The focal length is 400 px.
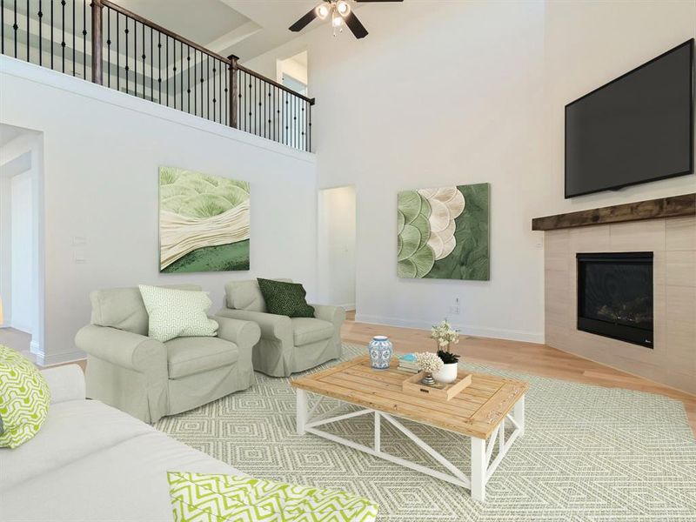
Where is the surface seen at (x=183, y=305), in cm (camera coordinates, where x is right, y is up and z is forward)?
(-122, -33, 298)

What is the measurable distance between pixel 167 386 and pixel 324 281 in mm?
4580

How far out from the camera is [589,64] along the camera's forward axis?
4281 millimetres

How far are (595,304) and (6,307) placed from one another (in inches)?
290

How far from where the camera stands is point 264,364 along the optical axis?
3441 mm

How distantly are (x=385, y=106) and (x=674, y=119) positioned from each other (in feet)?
12.1

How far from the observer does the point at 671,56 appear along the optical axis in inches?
132

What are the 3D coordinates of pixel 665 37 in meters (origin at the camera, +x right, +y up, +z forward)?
(2.81, 1.97, 3.56)

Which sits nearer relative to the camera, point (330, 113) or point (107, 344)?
point (107, 344)

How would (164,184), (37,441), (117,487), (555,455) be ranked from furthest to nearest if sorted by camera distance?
(164,184) > (555,455) > (37,441) > (117,487)

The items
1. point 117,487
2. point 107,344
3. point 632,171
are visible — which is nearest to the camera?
point 117,487

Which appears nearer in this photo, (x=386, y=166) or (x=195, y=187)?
(x=195, y=187)

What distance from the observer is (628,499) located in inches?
69.6

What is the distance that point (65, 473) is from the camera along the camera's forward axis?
1.15 metres

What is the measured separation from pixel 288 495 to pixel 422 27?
6.37 metres

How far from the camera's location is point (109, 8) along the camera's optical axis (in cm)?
426

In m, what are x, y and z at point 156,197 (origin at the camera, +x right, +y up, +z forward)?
(-2.21, 0.74, 4.64)

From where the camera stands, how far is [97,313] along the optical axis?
2811 mm

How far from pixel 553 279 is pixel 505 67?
2697 mm

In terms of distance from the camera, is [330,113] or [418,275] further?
[330,113]

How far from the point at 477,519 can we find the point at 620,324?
307 cm

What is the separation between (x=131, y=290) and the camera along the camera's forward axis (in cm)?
302

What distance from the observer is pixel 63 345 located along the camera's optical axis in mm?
3920
